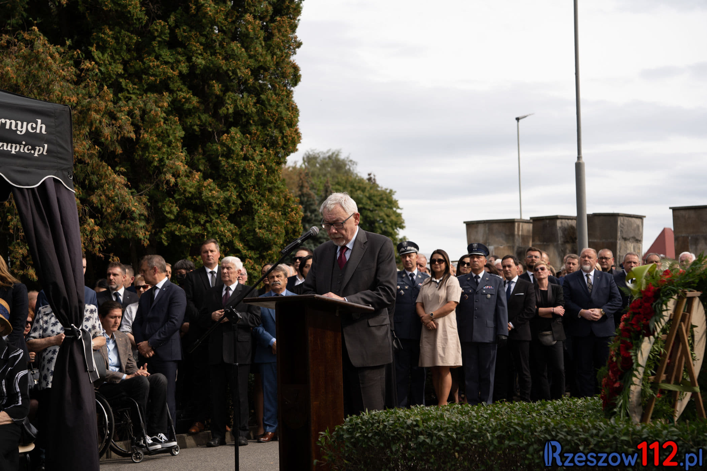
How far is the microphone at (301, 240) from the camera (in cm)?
589.8
